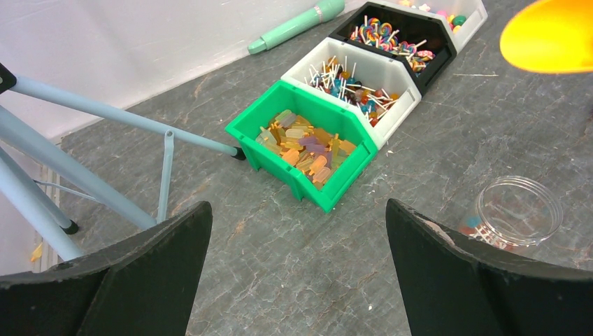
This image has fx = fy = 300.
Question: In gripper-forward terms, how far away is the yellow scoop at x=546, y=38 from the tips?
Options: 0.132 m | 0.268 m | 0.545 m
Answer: 0.132 m

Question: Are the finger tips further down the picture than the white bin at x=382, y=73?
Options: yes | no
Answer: yes

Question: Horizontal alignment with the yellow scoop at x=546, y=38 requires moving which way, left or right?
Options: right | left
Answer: right

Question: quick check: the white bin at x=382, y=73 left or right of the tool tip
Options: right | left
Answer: right

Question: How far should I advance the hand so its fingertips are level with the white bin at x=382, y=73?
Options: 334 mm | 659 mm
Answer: 334 mm

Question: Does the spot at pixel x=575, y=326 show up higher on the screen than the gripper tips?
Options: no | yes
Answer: no

